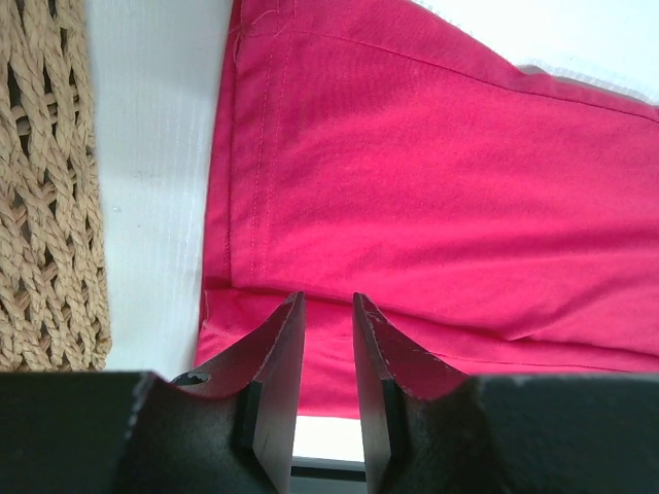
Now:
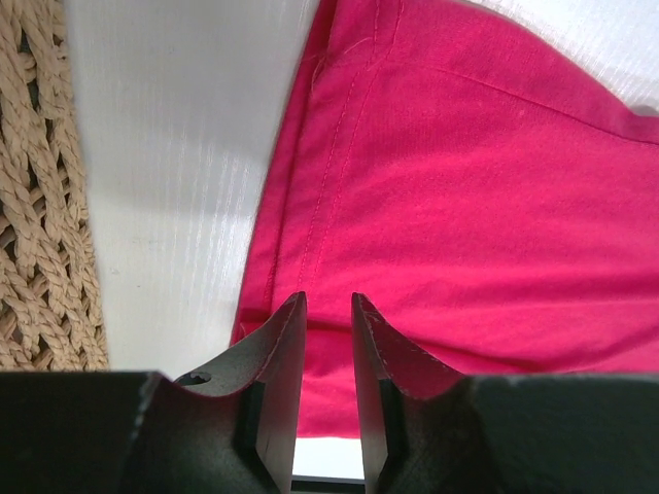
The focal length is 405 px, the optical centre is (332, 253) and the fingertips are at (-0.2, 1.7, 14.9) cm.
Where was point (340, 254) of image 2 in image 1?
[285, 217]
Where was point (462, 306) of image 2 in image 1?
[407, 268]
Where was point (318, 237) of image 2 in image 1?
[263, 200]
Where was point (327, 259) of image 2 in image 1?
[275, 223]
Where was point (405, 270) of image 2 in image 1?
[346, 231]
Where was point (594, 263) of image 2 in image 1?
[520, 219]
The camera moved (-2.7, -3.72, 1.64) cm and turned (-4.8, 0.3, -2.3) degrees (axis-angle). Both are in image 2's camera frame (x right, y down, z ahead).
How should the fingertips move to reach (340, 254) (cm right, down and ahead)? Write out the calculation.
Same point in image 1: (285, 217)
Lens distortion: small
Without the rotation = (285, 217) rotated by (4.8, -0.3, 2.3) degrees = (284, 181)
Parallax in y = 181 - 254 = -73 px
Pixels from centre = 181 - 253 = -72 px
Depth = (focal length * move down - pixels from centre * move ahead) / parallax = (405 * (-3.72) - (-72) * 1.64) / (-73) = (-1506.6 - (-118.08)) / (-73) = -1388.52 / (-73) = 19.0 cm
Right of the camera = (x - centre x) * depth / focal length = (340 - 332) * 19.0 / 405 = 0.4 cm
Down from the camera = (y - centre y) * depth / focal length = (254 - 253) * 19.0 / 405 = 0.0 cm
Offset = (right, down, depth) - fingertips = (0.4, 0.0, 19.0) - (-0.2, 1.7, 14.9) = (0.6, -1.7, 4.1) cm
Would closing now pinch that exact spot? no
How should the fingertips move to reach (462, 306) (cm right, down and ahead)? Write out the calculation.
Same point in image 1: (407, 268)
Lens distortion: small
Without the rotation = (407, 268) rotated by (4.8, -0.3, 2.3) degrees = (405, 237)
Parallax in y = 237 - 306 = -69 px
Pixels from centre = 237 - 253 = -16 px
Depth = (focal length * move down - pixels from centre * move ahead) / parallax = (405 * (-3.72) - (-16) * 1.64) / (-69) = (-1506.6 - (-26.24)) / (-69) = -1480.36 / (-69) = 21.5 cm
Right of the camera = (x - centre x) * depth / focal length = (462 - 332) * 21.5 / 405 = 6.9 cm
Down from the camera = (y - centre y) * depth / focal length = (306 - 253) * 21.5 / 405 = 2.8 cm
Offset = (right, down, depth) - fingertips = (6.9, 2.8, 21.5) - (-0.2, 1.7, 14.9) = (7.1, 1.1, 6.6) cm
Would closing now pinch that exact spot? no
